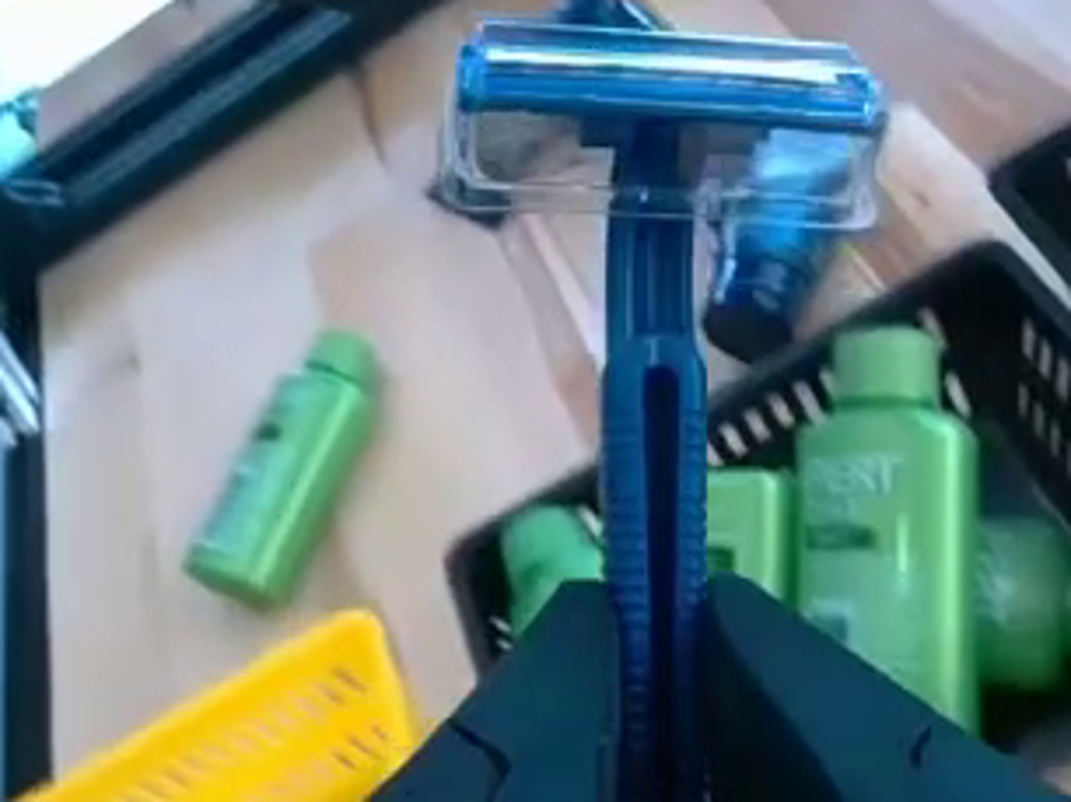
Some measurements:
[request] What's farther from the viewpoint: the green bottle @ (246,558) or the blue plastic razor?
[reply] green bottle
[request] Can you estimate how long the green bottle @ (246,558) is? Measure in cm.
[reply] 9.9
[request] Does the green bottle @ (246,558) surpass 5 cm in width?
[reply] Nope.
